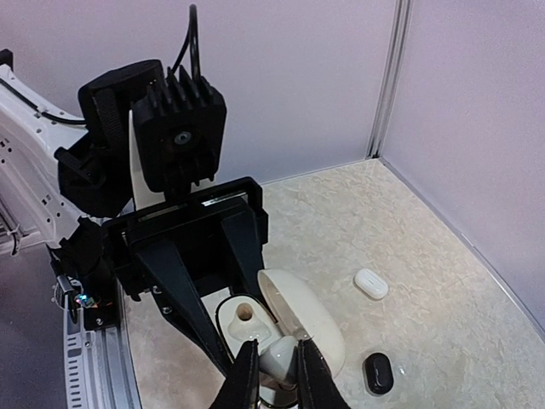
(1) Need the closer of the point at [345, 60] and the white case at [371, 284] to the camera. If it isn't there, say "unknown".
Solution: The white case at [371, 284].
